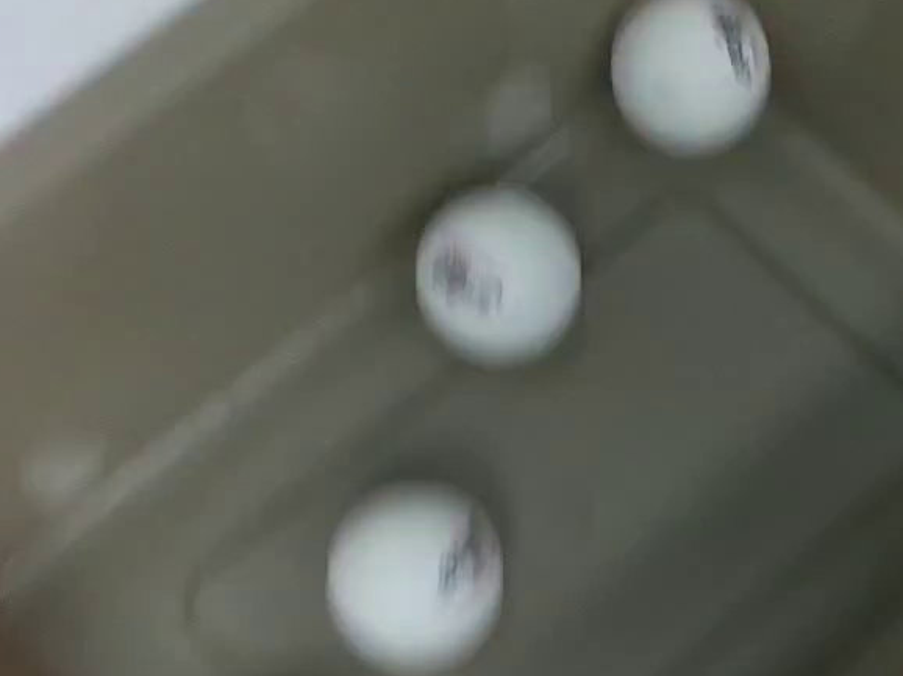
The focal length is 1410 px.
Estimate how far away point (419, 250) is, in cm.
36.7
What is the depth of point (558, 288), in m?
0.340
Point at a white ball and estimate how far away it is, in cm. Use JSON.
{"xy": [691, 50], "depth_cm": 34.3}
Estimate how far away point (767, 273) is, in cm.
37.0
